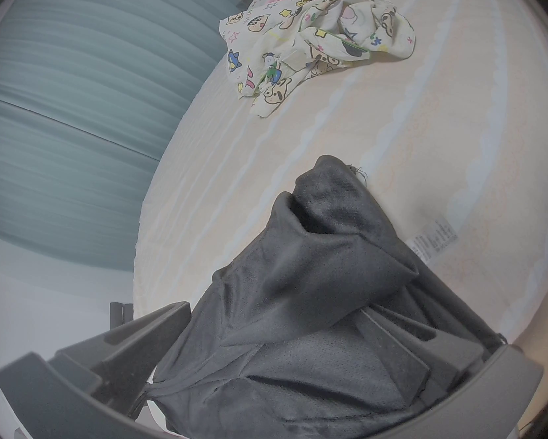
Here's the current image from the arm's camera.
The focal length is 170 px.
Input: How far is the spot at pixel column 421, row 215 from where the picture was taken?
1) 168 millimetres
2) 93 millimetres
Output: 2)
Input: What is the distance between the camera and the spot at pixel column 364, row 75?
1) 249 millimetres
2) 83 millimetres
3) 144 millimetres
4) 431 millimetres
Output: 3)
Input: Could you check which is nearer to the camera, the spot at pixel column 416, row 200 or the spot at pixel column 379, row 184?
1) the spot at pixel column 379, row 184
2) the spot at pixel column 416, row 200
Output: 2)
